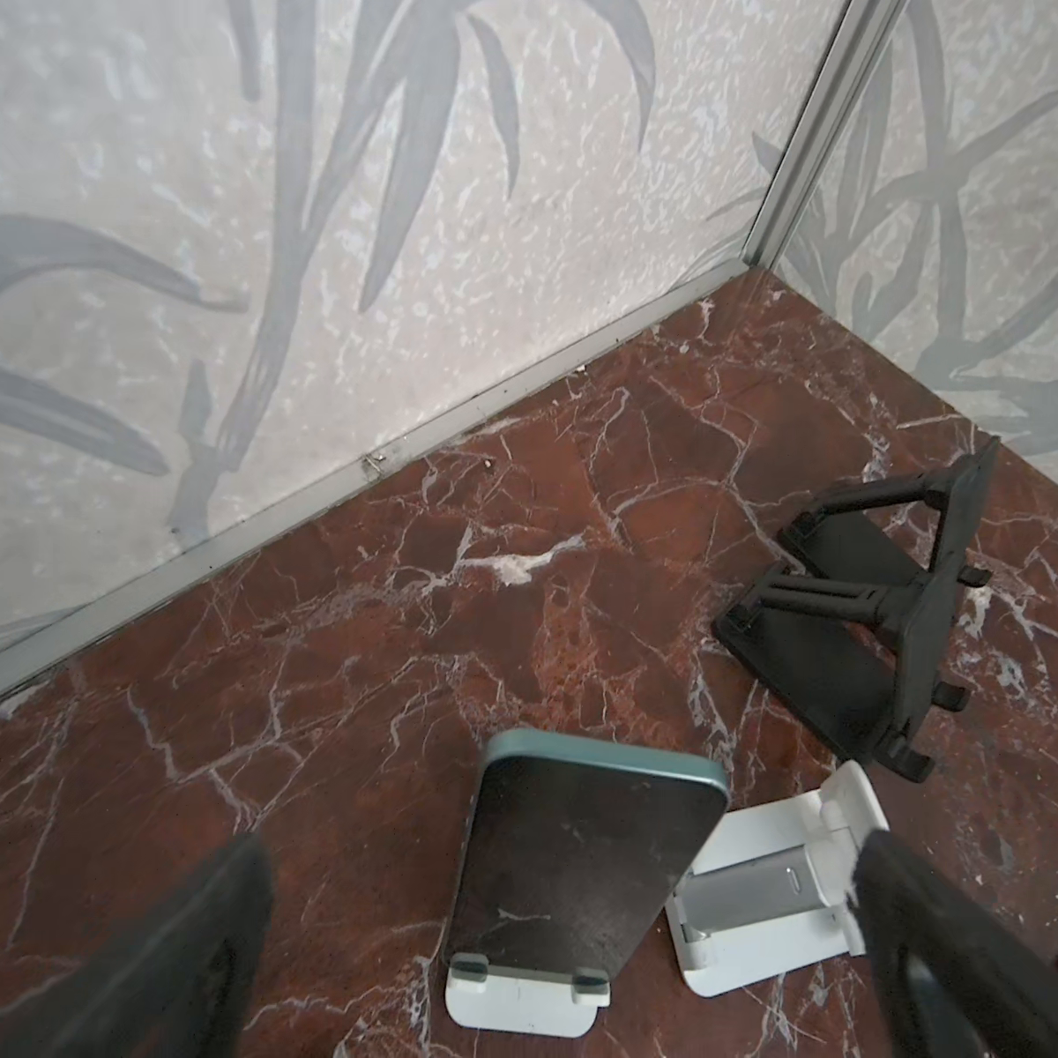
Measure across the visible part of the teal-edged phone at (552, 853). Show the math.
True size: about 6.8 cm
Edge pixels: (466, 840), (682, 874)
Apparent size = sqrt((682 - 466)^2 + (874 - 840)^2) = 219 px
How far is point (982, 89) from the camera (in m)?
0.485
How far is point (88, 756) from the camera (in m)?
0.277
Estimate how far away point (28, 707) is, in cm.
28.3
